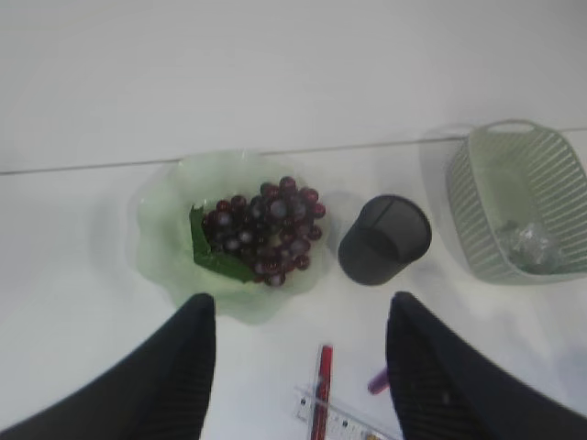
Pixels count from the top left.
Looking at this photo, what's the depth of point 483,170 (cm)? 66.6
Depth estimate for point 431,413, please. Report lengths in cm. 8.7
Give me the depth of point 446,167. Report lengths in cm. 66.6
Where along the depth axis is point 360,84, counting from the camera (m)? 0.709
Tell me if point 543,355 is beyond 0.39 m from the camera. yes
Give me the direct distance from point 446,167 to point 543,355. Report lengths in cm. 27.6
